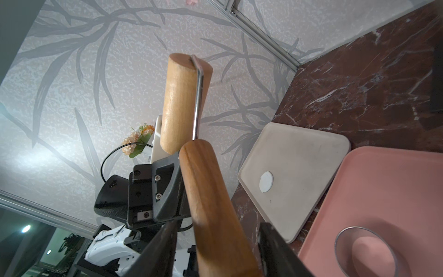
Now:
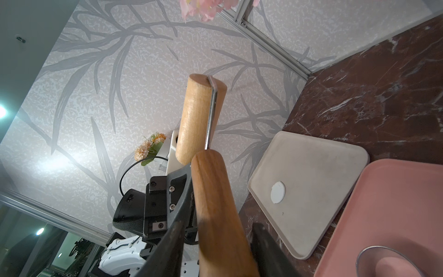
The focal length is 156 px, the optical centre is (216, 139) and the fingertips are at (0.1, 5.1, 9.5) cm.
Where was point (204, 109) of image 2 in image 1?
[189, 94]
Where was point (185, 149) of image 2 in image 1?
[170, 138]
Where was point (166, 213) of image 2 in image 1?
[151, 202]
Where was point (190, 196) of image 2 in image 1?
[178, 186]
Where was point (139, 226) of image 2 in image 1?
[123, 213]
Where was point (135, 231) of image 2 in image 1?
[118, 217]
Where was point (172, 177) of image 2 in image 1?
[158, 165]
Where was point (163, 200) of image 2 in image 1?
[149, 189]
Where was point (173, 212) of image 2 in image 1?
[160, 202]
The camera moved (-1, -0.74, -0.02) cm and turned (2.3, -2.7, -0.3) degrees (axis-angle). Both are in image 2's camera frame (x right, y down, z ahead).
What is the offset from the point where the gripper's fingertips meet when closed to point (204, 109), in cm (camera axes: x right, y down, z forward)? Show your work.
Match in image 1: (189, 94)
Lens distortion: small
Corrected for the turn = (189, 94) rotated by (-2.3, 2.7, 0.3) degrees = (197, 101)
Disparity in y = 101 - 109 = -8 px, too small to triangulate
Depth ≈ 15.4 cm
Right of the camera ≈ -1.2 cm
Down from the camera ≈ -2.8 cm
From the fingertips = (right, down, depth) - fingertips = (-1.2, -2.8, 15.4) - (0.1, 5.1, 9.5) = (-1.3, -7.9, 5.9) cm
Between the fingers? no
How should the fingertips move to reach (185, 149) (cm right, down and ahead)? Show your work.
Match in image 1: (170, 138)
Lens distortion: small
Corrected for the turn = (170, 138) rotated by (-2.3, 2.7, 0.3) degrees = (178, 144)
Disparity in x = 178 - 185 = -7 px, too small to triangulate
Depth ≈ 17.5 cm
Right of the camera = (x - centre x) × depth / focal length = (185 - 216) × 17.5 / 156 = -3.5 cm
Down from the camera = (y - centre y) × depth / focal length = (149 - 139) × 17.5 / 156 = 1.1 cm
From the fingertips = (right, down, depth) - fingertips = (-3.5, 1.1, 17.5) - (0.1, 5.1, 9.5) = (-3.6, -4.0, 8.0) cm
Between the fingers? no
